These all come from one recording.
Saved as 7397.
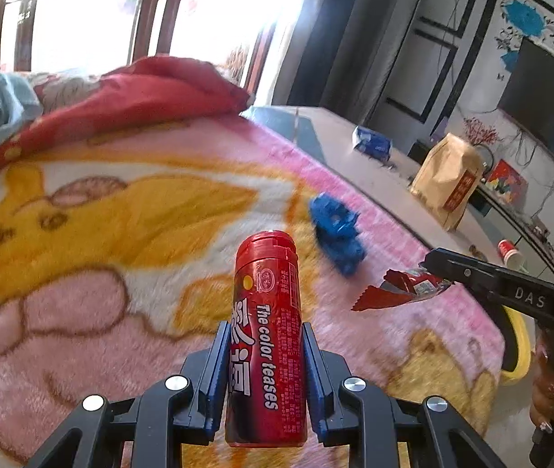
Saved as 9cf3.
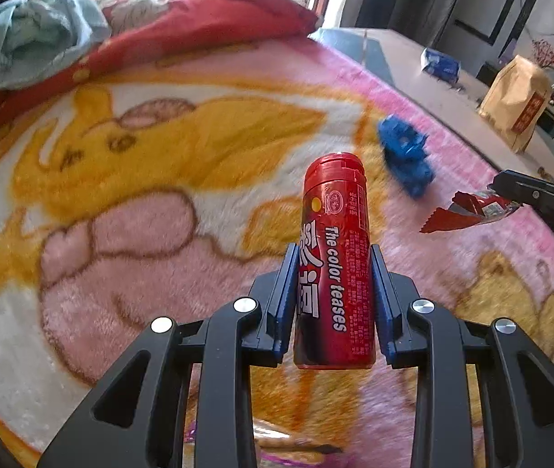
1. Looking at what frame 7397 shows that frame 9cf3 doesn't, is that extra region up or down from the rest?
up
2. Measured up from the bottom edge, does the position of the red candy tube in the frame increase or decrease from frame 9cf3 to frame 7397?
decrease
